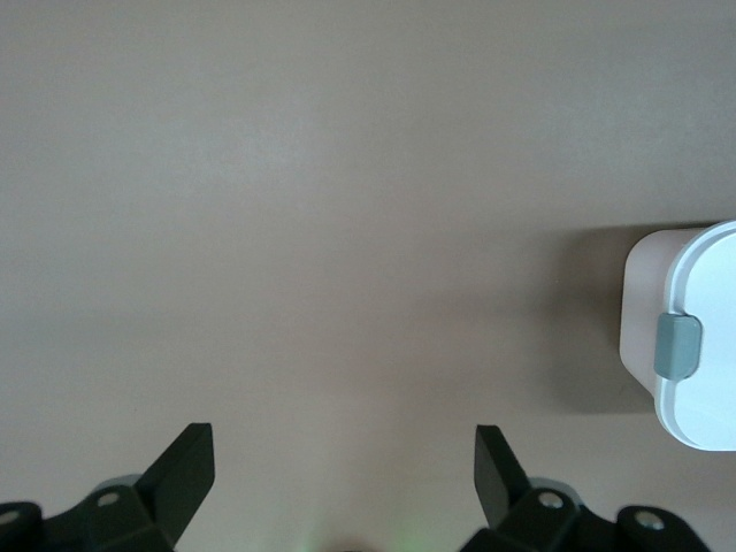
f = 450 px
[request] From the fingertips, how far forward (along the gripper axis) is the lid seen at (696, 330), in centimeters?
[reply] 25.6 centimeters
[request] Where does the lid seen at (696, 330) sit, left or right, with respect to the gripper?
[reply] right
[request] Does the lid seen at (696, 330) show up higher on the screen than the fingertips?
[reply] yes
